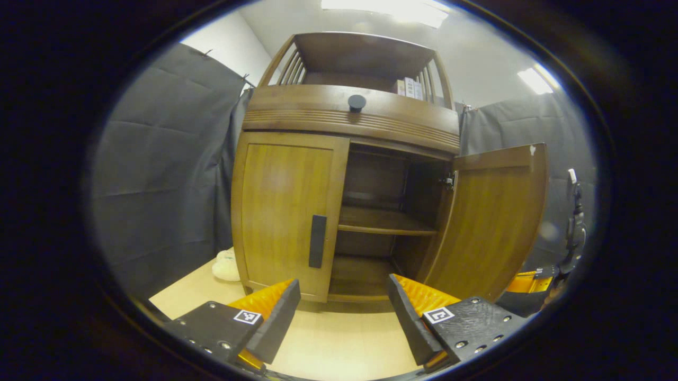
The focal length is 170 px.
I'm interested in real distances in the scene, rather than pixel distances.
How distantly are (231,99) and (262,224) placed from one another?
1.450 metres

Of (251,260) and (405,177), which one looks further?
(405,177)

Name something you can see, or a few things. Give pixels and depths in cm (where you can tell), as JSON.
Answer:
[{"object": "light wood tabletop", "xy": [339, 338]}, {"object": "wooden shoe cabinet", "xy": [349, 121], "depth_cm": 38.4}, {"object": "inner shelf", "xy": [384, 225], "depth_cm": 46.8}, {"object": "round dark knob", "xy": [356, 102], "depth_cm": 33.9}]

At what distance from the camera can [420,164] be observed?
0.614m

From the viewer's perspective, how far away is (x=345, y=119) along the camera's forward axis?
0.384 metres

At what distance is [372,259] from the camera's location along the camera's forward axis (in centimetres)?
81.3

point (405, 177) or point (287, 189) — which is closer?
point (287, 189)

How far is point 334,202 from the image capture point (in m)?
0.410

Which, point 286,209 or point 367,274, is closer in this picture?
point 286,209

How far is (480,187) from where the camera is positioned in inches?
11.74

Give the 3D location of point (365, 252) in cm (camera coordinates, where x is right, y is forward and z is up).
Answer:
(14.8, 84.2, -35.3)

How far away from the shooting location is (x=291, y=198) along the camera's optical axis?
41.1 centimetres

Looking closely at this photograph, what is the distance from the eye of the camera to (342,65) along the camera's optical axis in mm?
614

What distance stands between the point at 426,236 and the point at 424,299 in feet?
1.547

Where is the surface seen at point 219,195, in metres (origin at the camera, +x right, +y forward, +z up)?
(-0.945, 1.118, -0.017)

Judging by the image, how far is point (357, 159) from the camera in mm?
779

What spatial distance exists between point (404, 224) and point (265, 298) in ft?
1.561

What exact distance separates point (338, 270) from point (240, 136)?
68.8cm
